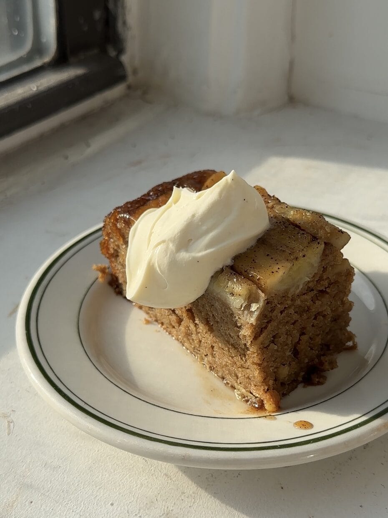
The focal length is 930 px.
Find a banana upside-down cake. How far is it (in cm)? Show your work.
Pixel: (256, 299)
Edge pixels: (111, 212), (343, 349)
Size in the image = sqrt((343 - 111)**2 + (349 - 212)**2) = 269 px
Physical size ~ 9.5 cm
Depth = focal length * physical size / size in the image = 930 * 9.5 / 269 = 32.8 cm
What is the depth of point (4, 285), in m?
0.385
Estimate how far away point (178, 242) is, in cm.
31.9
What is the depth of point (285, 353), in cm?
32.5
